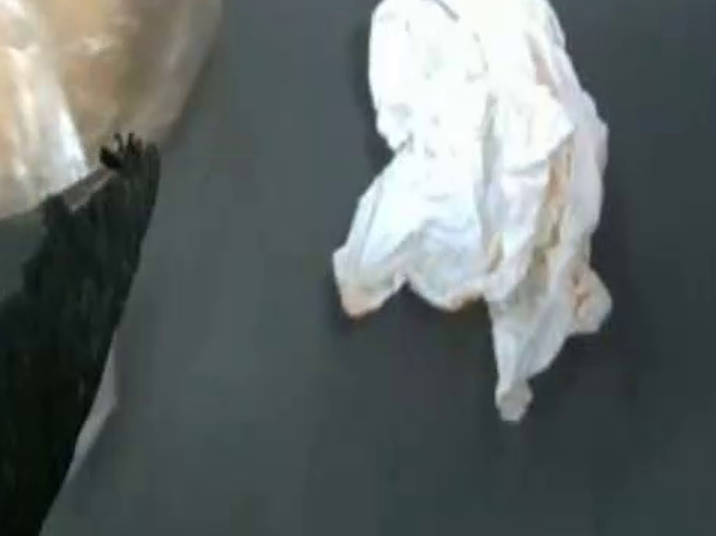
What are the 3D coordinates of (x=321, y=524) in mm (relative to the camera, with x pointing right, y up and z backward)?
(-8, -41, -164)

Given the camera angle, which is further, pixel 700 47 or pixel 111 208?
pixel 700 47

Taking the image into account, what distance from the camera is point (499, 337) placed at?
16.2 cm

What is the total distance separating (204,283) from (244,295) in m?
0.011

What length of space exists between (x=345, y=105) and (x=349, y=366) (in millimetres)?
62

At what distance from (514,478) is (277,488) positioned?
0.174 ft

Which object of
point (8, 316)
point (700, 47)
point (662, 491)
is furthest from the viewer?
point (700, 47)

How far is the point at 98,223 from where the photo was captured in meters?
0.107

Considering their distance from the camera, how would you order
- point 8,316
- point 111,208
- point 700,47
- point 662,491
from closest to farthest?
point 8,316
point 111,208
point 662,491
point 700,47

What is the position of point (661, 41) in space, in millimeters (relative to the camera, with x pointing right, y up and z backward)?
(94, 52, -215)

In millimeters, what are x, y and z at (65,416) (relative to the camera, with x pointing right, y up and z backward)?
(-37, -14, -97)

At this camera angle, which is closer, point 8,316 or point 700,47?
point 8,316

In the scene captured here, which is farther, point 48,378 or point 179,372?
point 179,372

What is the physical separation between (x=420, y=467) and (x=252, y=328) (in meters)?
0.049

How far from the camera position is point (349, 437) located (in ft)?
0.564

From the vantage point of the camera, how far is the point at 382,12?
18.2 centimetres

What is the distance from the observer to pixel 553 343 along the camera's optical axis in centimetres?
16.3

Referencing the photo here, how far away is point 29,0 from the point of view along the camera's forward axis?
16.0 centimetres

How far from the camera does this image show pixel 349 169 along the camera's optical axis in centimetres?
20.2

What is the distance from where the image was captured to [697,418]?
0.556ft

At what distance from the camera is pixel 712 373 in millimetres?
174

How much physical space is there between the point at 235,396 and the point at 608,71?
12.7 cm

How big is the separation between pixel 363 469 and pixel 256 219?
0.192ft
